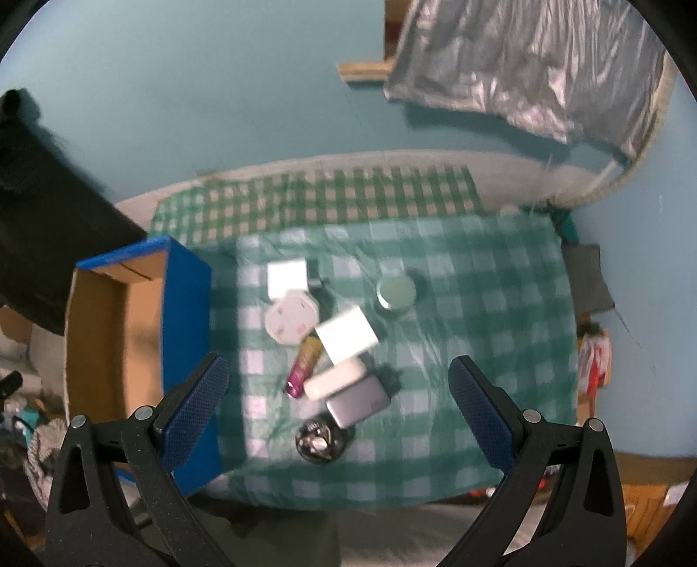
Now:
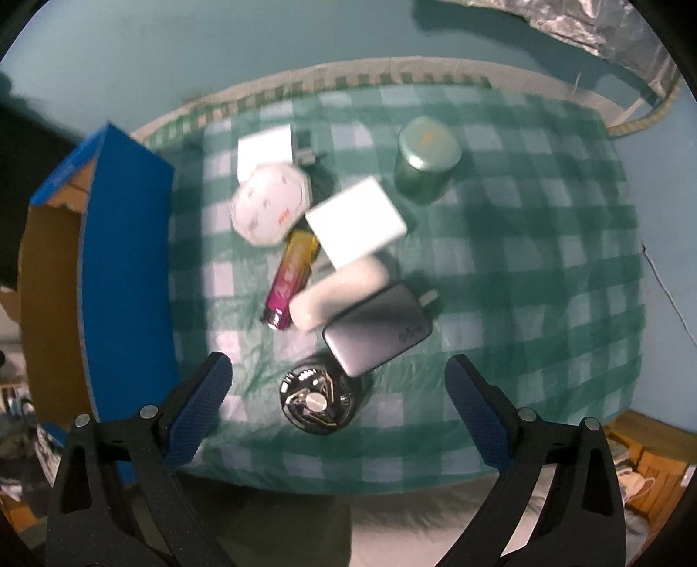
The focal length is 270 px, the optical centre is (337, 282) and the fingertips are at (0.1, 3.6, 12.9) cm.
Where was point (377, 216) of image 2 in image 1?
[360, 333]
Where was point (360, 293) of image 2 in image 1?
[348, 379]
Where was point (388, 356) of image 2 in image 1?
[364, 416]
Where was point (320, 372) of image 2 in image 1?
[322, 425]
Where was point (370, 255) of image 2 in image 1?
[354, 357]
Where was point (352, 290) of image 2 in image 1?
[343, 377]
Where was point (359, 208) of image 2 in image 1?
[349, 328]
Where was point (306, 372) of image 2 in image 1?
[312, 424]
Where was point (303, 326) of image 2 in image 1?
[312, 396]
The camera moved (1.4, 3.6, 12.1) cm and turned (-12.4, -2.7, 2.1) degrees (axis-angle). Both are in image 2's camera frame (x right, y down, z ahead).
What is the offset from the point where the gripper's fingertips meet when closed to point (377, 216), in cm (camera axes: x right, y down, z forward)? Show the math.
Same point in image 1: (360, 333)
Lens distortion: small
With the camera's turn undone = (360, 333) rotated by (12.4, 2.7, -2.1) degrees = (373, 273)
Shift in y = 273 - 216 = 57 px
Pixels from centre = 273 - 282 = -9 px
Depth = (focal length * move down - pixels from centre * move ahead) / shift = (270 * 3.6 - (-9) * 12.1) / 57 = (972 - (-108.9)) / 57 = 1080.9 / 57 = 19.0 cm
Right of the camera = (x - centre x) * depth / focal length = (377 - 337) * 19.0 / 270 = 2.8 cm
Down from the camera = (y - centre y) * depth / focal length = (216 - 282) * 19.0 / 270 = -4.6 cm
Offset = (right, down, depth) - fingertips = (2.8, -4.6, 19.0) - (0.1, 3.6, 12.9) = (2.7, -8.2, 6.1) cm
Would closing now pinch that exact spot? no
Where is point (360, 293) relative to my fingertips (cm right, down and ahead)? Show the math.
Same point in image 1: (348, 379)
Lens distortion: too large to triangulate
Depth ~ 17.6 cm
Right of the camera = (x - centre x) * depth / focal length = (360 - 337) * 17.6 / 270 = 1.5 cm
Down from the camera = (y - centre y) * depth / focal length = (293 - 282) * 17.6 / 270 = 0.7 cm
Offset = (right, down, depth) - fingertips = (1.5, 0.7, 17.6) - (0.1, 3.6, 12.9) = (1.4, -2.9, 4.7) cm
Would closing now pinch that exact spot? no
